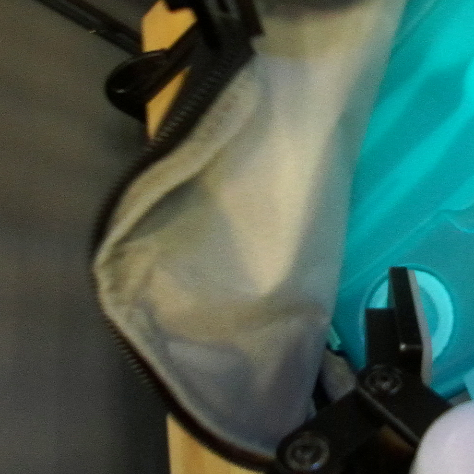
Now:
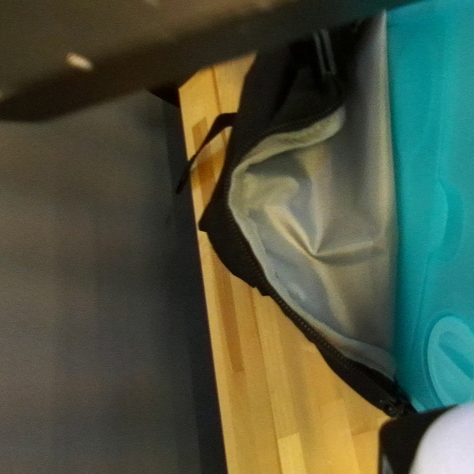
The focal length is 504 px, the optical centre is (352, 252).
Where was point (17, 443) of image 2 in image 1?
out of view
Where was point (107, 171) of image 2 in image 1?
[67, 196]
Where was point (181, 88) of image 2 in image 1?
[149, 102]
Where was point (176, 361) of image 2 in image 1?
[140, 414]
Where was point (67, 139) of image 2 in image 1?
[21, 161]
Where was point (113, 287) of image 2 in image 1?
[67, 328]
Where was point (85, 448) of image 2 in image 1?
out of view
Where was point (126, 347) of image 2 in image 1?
[78, 399]
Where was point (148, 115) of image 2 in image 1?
[120, 136]
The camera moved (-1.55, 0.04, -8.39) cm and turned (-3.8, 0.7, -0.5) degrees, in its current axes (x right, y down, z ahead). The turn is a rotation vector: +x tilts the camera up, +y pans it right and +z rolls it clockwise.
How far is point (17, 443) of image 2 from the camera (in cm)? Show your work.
Match in image 1: out of view, so can't triangulate
Estimated depth ≈ 48.5 cm
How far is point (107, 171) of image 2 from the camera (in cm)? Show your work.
Match in image 1: (67, 196)
Lens distortion: small
Corrected for the turn = (67, 196) rotated by (3.8, -0.7, 0.5) degrees = (57, 159)
Shift in x = 57 - 107 = -50 px
Pixels from centre = 57 - 352 = -295 px
Depth = (focal length × move right - pixels from centre × move ahead) / shift = (504 × (-1.55) - (-295) × (-8.39)) / (-50) = (-781.2 - 2475.05) / (-50) = -3256.25 / (-50) = 65.1 cm
